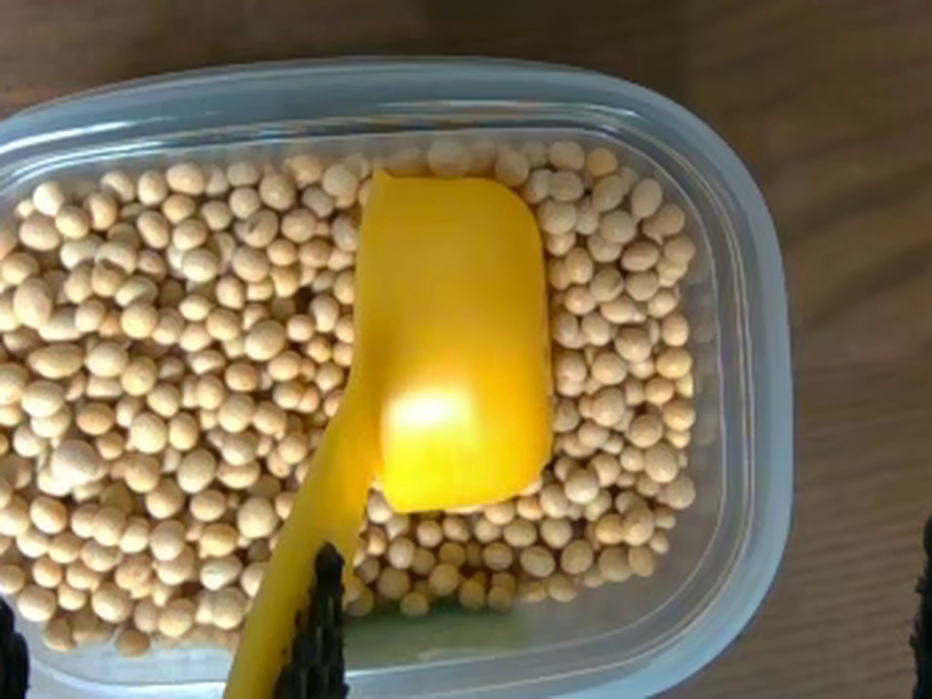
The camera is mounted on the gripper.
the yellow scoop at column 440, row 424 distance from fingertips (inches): 2
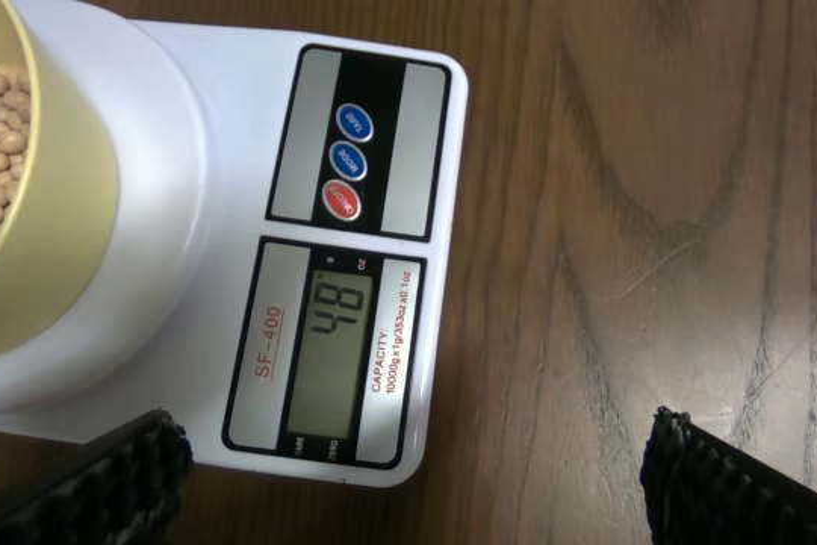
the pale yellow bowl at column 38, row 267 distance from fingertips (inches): 4
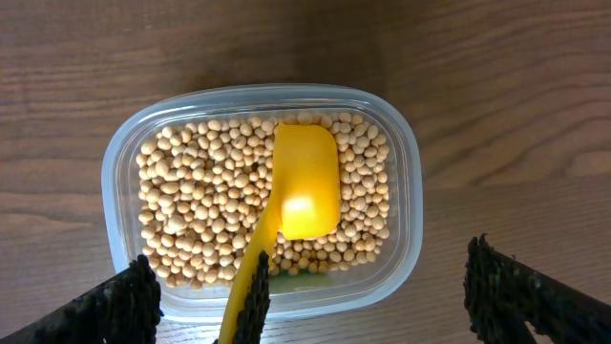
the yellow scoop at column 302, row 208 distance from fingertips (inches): 2
